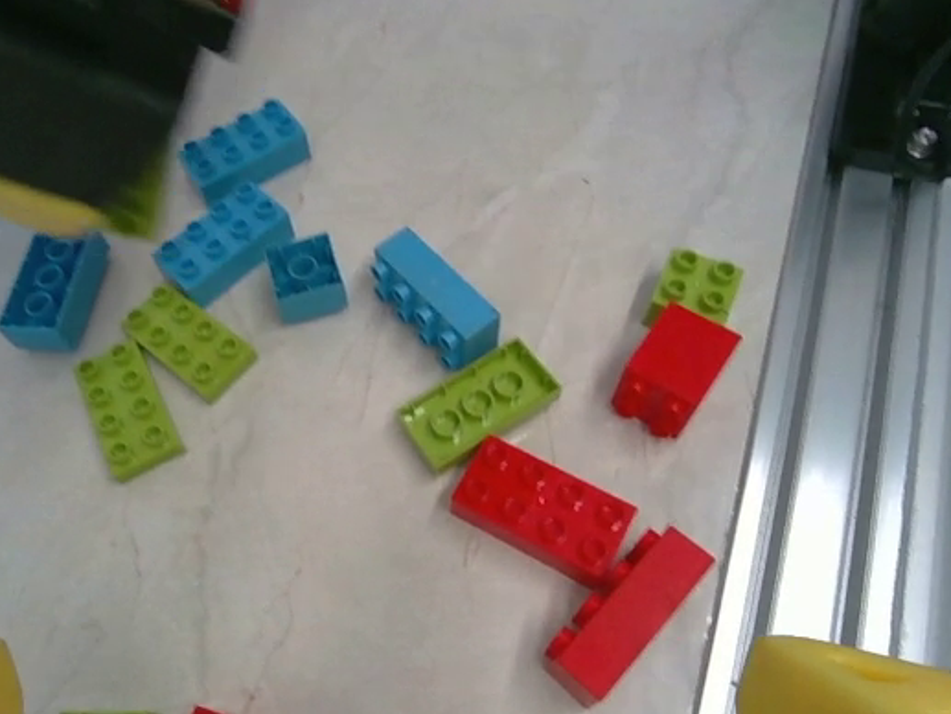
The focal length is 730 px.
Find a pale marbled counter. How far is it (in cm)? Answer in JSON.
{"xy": [585, 107], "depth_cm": 39.0}
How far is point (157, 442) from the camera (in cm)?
31.1
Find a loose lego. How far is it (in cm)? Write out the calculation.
Location: (429, 300)
Edges: (380, 242), (484, 352)
Apparent span = √((484 − 380)² + (352 − 242)²) = 151 px
Actual span ≈ 6.7 cm
Distance = focal length × actual span / apparent span = 730 × 6.7 / 151 = 32.4 cm
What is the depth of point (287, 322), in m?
0.34
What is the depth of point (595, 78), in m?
0.40
